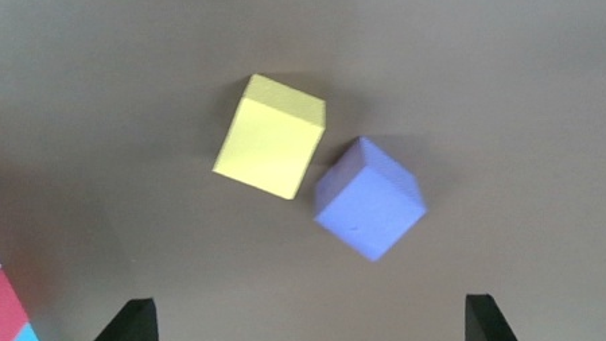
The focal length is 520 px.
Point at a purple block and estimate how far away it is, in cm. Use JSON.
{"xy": [368, 197], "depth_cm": 38.6}
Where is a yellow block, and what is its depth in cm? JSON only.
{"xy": [279, 123], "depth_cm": 36.2}
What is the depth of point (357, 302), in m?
0.492
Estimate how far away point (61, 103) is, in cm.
41.3
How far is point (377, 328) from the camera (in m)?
0.504
